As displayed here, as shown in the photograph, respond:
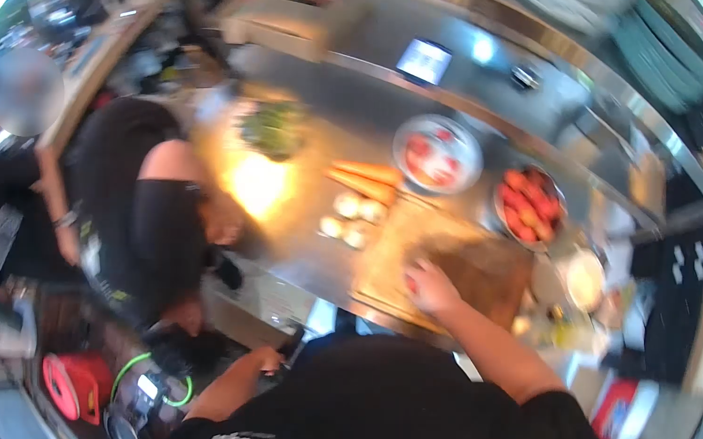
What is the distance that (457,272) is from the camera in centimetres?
71.0

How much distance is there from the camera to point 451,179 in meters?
0.75

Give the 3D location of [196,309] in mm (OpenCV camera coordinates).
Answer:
(-402, 239, 656)

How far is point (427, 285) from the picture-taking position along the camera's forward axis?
23.98 inches

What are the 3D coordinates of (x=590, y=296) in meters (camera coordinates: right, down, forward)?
(0.616, 0.205, 0.539)

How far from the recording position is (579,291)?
562 millimetres

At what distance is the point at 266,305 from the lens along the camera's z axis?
1429 mm

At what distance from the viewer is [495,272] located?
2.259ft

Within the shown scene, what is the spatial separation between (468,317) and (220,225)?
645mm

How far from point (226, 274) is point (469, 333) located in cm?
128.1

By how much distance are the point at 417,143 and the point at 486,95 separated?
24.4 cm

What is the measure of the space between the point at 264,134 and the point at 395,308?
564 millimetres

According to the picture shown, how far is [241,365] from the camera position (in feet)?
1.96

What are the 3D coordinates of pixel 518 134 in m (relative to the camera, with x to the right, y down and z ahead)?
(0.379, -0.188, 0.560)

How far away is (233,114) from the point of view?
30.10 inches

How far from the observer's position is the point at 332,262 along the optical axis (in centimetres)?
78.1
